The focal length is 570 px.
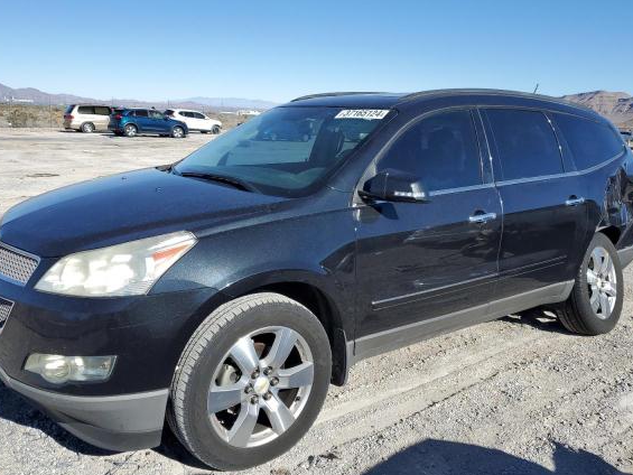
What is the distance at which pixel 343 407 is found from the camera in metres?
3.27

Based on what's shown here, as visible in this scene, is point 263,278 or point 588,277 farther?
point 588,277

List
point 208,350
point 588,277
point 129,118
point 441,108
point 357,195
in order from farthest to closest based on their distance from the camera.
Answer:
point 129,118, point 588,277, point 441,108, point 357,195, point 208,350

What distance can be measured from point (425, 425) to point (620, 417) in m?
1.17

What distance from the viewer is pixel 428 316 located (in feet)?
11.2

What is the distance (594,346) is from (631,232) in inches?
47.1

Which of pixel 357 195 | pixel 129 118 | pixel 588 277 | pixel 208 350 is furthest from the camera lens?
pixel 129 118

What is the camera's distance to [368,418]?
3169 mm

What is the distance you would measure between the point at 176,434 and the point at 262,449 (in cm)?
43

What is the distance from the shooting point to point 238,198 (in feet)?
9.58

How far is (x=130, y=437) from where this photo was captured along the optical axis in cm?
243

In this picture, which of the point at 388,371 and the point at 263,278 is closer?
the point at 263,278

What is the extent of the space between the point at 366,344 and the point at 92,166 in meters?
13.2

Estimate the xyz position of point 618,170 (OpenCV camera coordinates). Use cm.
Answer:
(247, -55, 470)

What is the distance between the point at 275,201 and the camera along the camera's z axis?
288 cm

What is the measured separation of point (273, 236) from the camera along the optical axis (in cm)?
268

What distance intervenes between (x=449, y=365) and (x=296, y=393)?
4.72 ft

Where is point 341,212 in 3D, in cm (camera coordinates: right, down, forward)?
(13, -13, 294)

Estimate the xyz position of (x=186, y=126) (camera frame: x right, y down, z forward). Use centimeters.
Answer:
(-761, -652, 3322)

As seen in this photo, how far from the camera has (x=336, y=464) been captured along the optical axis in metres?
2.75

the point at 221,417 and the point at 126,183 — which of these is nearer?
the point at 221,417

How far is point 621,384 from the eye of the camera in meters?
3.72

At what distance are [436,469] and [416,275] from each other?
1.02 metres
